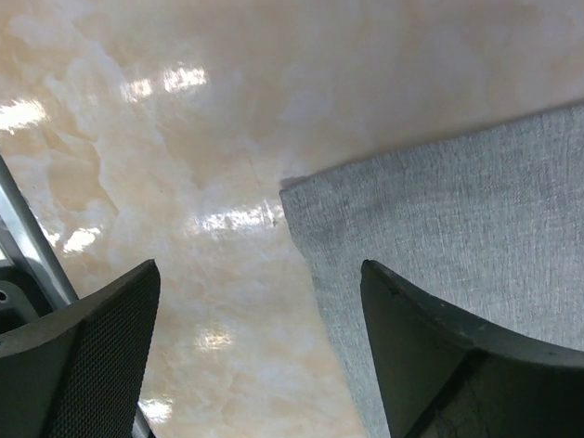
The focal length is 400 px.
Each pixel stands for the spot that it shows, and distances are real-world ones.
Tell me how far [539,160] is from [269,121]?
0.332ft

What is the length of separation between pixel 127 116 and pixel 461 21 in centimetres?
12.2

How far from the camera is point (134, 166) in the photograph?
162 millimetres

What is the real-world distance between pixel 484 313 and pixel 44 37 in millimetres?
216

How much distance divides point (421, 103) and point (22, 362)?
0.455 ft

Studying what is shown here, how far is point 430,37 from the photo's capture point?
13.5cm

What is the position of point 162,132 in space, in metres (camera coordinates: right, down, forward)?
(-0.051, -0.034, 0.154)

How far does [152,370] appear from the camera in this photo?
0.747ft

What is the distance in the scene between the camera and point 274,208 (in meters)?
0.169

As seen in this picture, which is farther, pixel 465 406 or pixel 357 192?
pixel 357 192

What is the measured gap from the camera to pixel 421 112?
14.8 centimetres

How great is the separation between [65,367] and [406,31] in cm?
13.5

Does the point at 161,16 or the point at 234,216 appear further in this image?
the point at 234,216

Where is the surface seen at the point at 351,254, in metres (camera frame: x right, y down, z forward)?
(0.026, 0.016, 0.179)

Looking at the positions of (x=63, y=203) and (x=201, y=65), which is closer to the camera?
(x=201, y=65)

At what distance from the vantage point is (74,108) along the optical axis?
0.150 meters

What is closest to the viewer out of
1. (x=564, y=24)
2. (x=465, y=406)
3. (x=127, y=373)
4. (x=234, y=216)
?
(x=465, y=406)

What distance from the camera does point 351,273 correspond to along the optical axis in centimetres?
18.5

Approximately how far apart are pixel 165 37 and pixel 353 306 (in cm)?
14.1

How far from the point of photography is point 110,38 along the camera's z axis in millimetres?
137

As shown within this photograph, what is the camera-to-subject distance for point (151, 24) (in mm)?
134

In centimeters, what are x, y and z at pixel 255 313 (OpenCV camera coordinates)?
(-1.9, 4.7, 20.1)

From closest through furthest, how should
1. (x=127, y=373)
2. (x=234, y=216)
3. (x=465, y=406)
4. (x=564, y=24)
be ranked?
(x=465, y=406) → (x=127, y=373) → (x=564, y=24) → (x=234, y=216)
